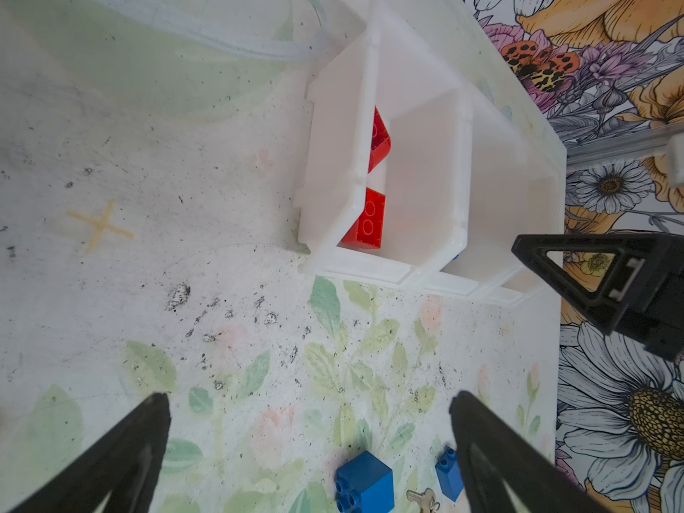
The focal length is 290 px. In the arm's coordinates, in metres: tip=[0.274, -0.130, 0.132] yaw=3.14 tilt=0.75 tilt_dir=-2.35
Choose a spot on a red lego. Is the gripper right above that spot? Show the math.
Red lego: at (363, 236)
Spot straight below the gripper: (212, 332)
Error right in the image: about 0.123 m
Error up in the image: about 0.065 m
Image right, in the arm's axes = (cos(yaw), sin(yaw)) = (cos(3.14), sin(3.14)) = (-1.000, 0.002)
Image up, in the arm's axes = (-sin(yaw), cos(yaw)) = (-0.002, -1.000)
Move = error right * image right + error up * image up = 0.123 * (-1.000, 0.002) + 0.065 * (-0.002, -1.000) = (-0.123, -0.065) m
New position = tip + move = (0.274, -0.130) + (-0.123, -0.065) = (0.151, -0.195) m
Length of the move = sqrt((-0.123)^2 + (-0.065)^2) = 0.139 m
Lined up (within 0.02 m)? 0.139 >= 0.02, so no
